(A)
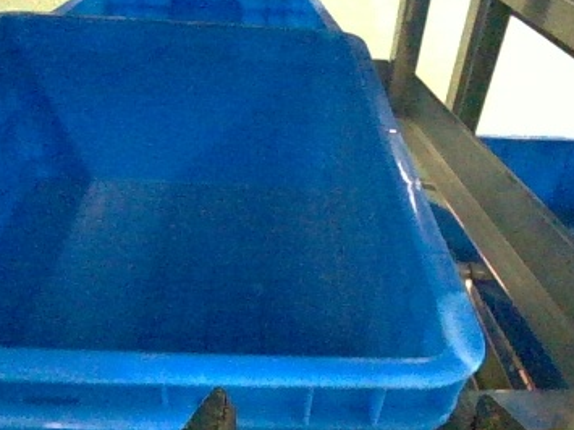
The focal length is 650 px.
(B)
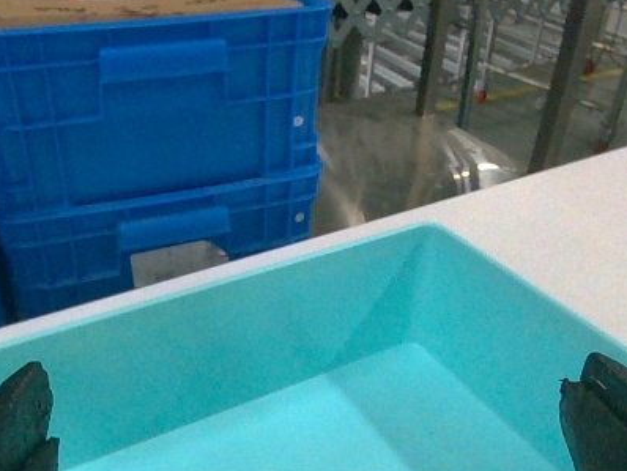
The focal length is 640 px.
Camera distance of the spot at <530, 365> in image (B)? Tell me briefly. 39.0 centimeters from the camera.
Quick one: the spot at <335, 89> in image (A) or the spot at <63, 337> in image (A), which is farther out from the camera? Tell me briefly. Farther: the spot at <335, 89> in image (A)
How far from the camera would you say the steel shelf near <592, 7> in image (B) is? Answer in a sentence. Its depth is about 116.9 centimeters.
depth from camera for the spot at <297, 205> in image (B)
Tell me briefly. Roughly 65.1 centimeters.
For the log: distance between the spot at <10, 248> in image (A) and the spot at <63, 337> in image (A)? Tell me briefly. ~12.0 centimeters
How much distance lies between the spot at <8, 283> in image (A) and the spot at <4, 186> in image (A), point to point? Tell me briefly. Looks like 9.6 centimeters.
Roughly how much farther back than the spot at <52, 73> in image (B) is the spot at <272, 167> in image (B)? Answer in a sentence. It's 13.6 centimeters deeper.
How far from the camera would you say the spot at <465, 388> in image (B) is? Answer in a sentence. It's 43.9 centimeters away.
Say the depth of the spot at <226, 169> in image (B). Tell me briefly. Maybe 60.0 centimeters.
